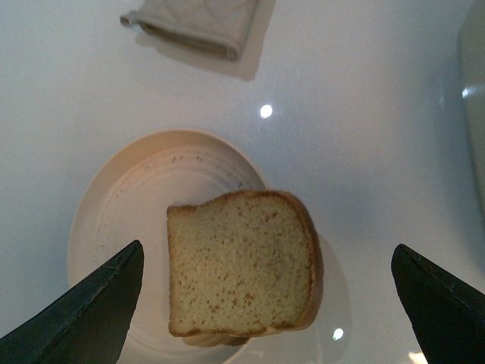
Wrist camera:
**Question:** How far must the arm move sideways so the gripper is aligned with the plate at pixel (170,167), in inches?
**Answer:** left: 3.2

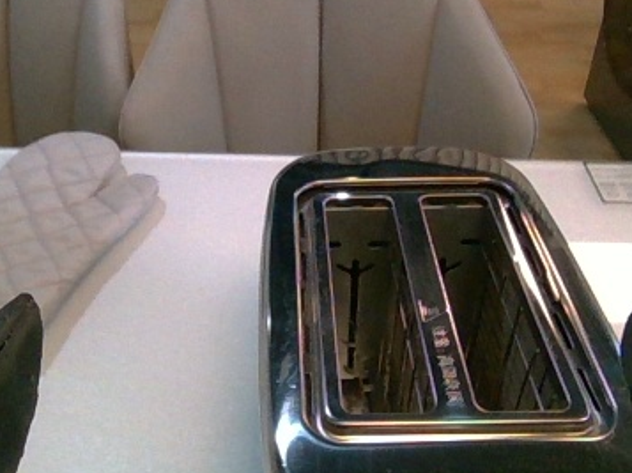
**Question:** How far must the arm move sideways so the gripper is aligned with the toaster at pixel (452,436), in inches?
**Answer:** right: 2.3

